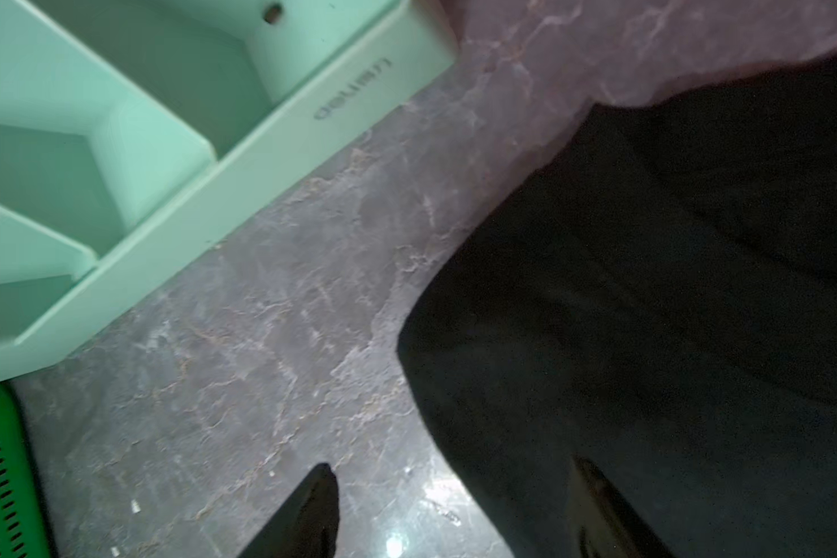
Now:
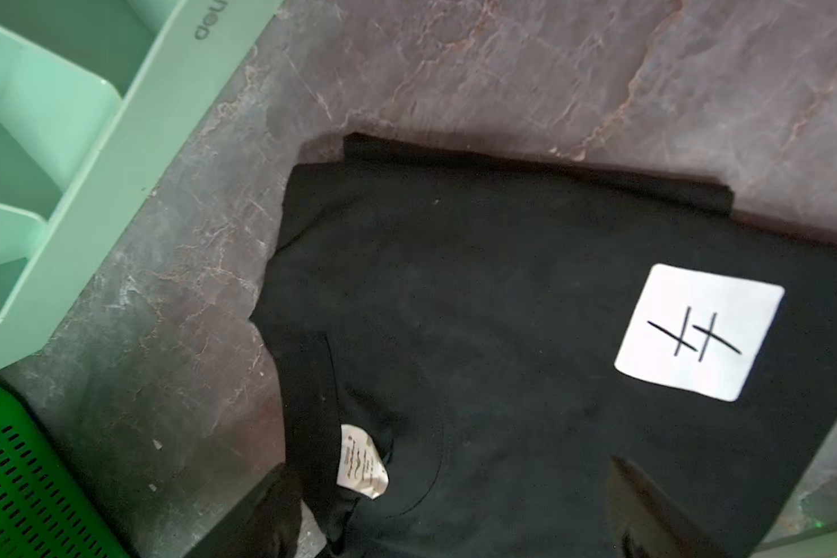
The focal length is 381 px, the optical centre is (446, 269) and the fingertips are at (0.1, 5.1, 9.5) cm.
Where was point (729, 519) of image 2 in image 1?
out of view
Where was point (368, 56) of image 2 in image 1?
[495, 172]
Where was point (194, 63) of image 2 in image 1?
[304, 137]
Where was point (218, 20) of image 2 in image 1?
[344, 103]
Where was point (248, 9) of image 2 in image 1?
[378, 98]
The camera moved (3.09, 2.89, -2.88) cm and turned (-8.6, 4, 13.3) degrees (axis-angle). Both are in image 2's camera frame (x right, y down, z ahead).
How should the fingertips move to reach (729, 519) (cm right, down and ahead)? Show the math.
In image 1: out of view, so can't triangulate
Depth ≈ 17.5 cm
Right of the camera ≈ 13.0 cm
Down from the camera ≈ 10.8 cm
From the fingertips = (right, down, depth) - fingertips = (13.0, 10.8, 17.5) - (0.1, 5.1, 9.5) = (12.9, 5.7, 8.0) cm
Is that point where the fingertips would close? no
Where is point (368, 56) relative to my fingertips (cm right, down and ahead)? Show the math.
In image 1: (495, 172)
Lens distortion: small
With the camera's turn undone = (495, 172) rotated by (8.6, -4, -13.3) degrees = (439, 103)
Shift in x = 439 - 368 = 71 px
Pixels from centre = 439 - 446 = -7 px
Depth = (focal length * move right - pixels from centre * move ahead) / shift = (381 * 3.09 - (-7) * (-2.88)) / 71 = (1177.29 - 20.16) / 71 = 1157.13 / 71 = 16.3 cm
Right of the camera ≈ -3.3 cm
Down from the camera ≈ -8.5 cm
From the fingertips = (right, down, depth) - fingertips = (-3.3, -8.5, 16.3) - (0.1, 5.1, 9.5) = (-3.4, -13.6, 6.8) cm
Is that point where the fingertips would close? no
